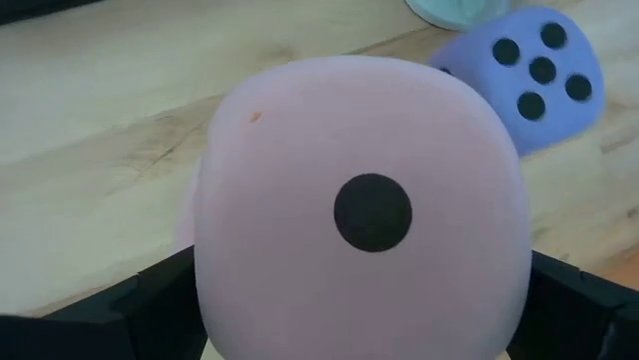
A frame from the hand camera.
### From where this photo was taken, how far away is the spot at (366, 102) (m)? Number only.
0.068

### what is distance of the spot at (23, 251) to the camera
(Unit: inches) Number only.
8.1

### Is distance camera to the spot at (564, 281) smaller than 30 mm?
no

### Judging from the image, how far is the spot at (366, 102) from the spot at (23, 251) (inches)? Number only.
9.9

